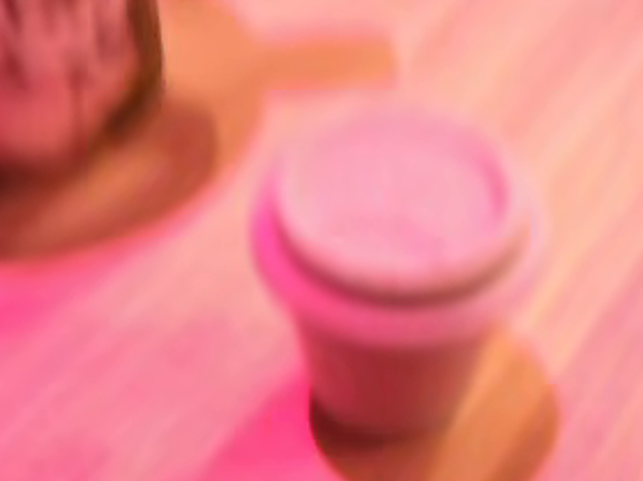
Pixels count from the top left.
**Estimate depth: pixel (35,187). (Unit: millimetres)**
184 millimeters

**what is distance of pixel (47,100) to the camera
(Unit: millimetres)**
172 millimeters

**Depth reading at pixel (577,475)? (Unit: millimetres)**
145 millimeters

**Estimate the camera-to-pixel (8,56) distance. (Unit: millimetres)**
162 millimeters

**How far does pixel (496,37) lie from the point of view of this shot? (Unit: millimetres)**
208 millimeters

